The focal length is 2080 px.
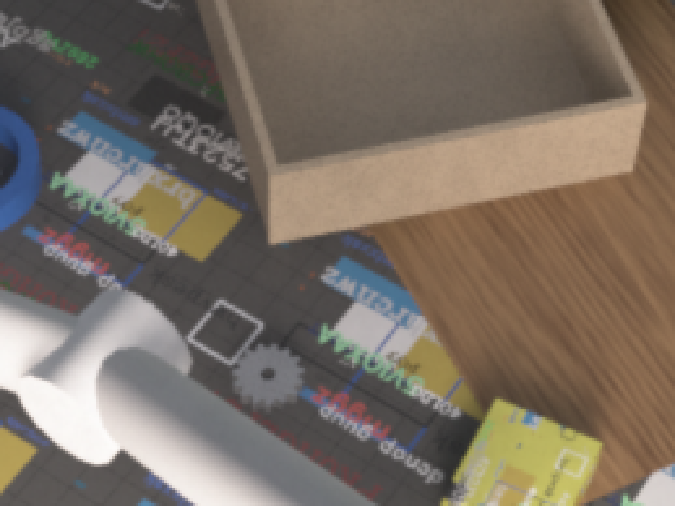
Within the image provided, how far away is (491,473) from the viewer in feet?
4.195

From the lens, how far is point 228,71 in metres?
1.446

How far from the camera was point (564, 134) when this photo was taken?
139.8 cm

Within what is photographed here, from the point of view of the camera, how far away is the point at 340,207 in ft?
4.586

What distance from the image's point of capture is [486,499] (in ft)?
4.160

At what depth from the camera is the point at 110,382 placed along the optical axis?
3.361 feet

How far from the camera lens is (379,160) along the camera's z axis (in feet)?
4.486

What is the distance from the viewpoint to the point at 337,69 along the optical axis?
1.500 m

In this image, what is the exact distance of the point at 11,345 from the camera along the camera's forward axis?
1.050m
